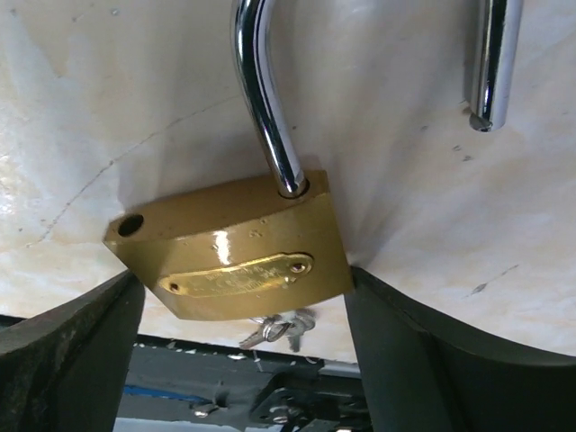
Q: Quick one: depth of the point at (506, 68)? Report lengths in centimetres. A rough figure will do.
A: 9 cm
Q: is the point at (197, 360) behind the point at (274, 237) depth-wise
(yes/no)
A: yes
Q: The point at (22, 347): less than 13 cm from camera? (yes/no)
A: yes
Q: Range to the point at (427, 340)? Report lengths in centimetres. A rough figure will do.
A: 8 cm
Q: how far the point at (197, 360) from the point at (483, 58)
Report lengths in centimetres. A rough figure will do.
A: 18 cm
